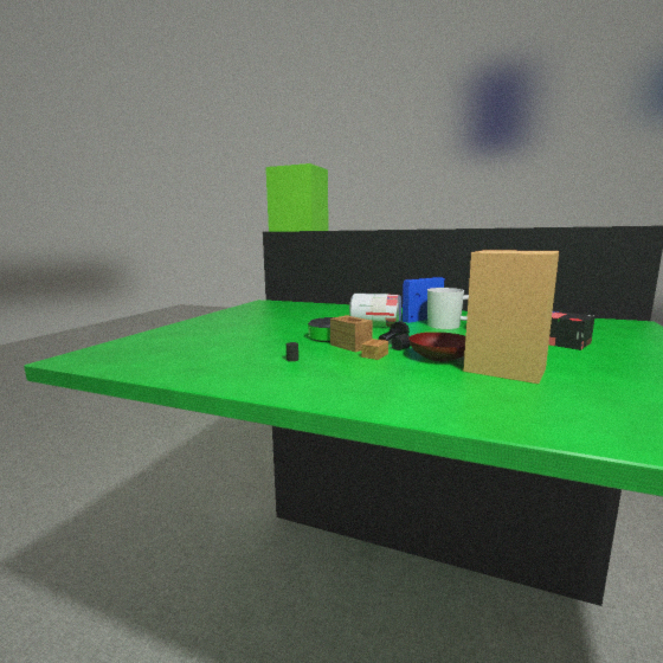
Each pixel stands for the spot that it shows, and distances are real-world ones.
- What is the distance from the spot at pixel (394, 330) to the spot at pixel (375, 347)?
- Around 113 millimetres
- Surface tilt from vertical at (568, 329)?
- Around 0°
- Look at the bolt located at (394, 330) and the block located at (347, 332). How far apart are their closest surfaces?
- Around 12 millimetres
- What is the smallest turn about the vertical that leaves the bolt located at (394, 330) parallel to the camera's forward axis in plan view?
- Around 34°
